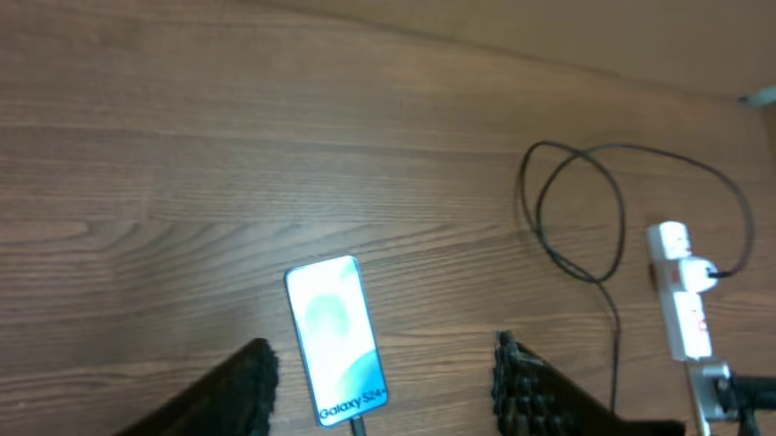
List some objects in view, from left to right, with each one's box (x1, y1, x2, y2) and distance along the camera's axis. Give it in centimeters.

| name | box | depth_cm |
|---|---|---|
| white blue smartphone box | [286, 256, 388, 426] | 40.0 |
| white power strip | [647, 222, 718, 361] | 55.7 |

